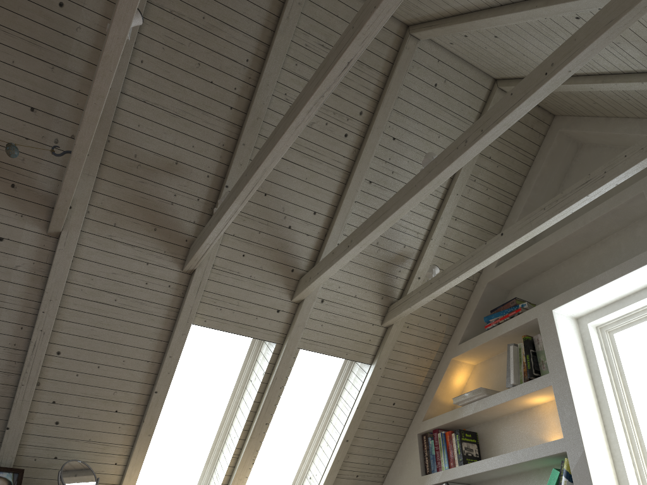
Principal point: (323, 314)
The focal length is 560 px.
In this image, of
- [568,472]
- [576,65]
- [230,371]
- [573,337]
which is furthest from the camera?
[230,371]

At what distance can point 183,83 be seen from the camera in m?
2.39

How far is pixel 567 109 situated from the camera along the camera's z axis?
2.99 meters

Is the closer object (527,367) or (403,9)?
(403,9)

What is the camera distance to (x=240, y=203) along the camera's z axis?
2.24 metres

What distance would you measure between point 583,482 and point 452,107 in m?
1.96

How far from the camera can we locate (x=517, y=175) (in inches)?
128

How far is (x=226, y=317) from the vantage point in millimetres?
2863

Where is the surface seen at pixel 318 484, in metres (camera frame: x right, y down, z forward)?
(-0.03, 1.08, 3.53)

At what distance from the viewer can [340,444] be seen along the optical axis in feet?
11.2

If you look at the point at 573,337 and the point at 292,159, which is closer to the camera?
the point at 292,159

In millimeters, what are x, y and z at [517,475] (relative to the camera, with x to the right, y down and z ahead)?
(1079, 892, 3086)

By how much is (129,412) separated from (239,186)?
1.37 metres

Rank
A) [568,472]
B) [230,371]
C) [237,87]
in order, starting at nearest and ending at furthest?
[237,87], [568,472], [230,371]

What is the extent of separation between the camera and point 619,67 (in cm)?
223

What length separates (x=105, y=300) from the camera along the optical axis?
2.60 metres

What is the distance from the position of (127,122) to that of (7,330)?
106cm

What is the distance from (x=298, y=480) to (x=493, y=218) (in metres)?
2.08

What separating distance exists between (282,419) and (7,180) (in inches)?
80.4

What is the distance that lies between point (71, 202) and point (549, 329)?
234cm

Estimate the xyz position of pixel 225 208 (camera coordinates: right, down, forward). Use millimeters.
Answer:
(-403, -438, 2293)

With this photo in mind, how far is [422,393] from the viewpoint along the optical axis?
3.58m

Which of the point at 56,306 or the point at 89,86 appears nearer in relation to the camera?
the point at 89,86
